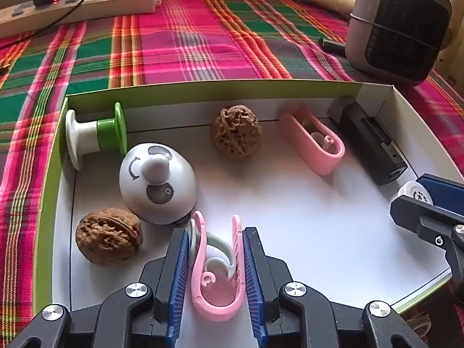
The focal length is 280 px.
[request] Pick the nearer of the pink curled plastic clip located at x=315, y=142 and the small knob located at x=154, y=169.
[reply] small knob
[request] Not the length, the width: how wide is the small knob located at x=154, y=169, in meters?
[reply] 0.013
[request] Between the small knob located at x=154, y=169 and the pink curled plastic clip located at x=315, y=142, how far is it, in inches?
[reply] 3.7
